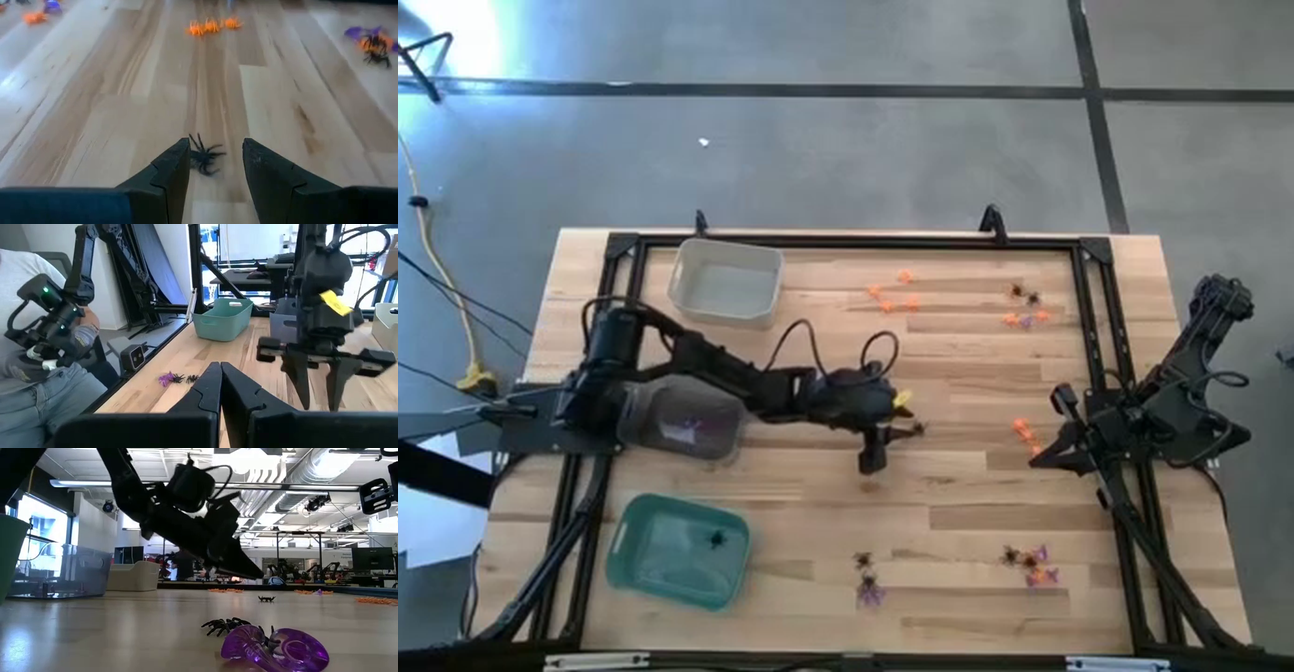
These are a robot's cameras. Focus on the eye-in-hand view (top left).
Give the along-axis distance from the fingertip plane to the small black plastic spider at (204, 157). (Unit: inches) 1.2 in
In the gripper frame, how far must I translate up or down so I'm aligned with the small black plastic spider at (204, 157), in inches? down: 1.0 in
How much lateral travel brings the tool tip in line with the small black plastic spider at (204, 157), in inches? left: 0.3 in
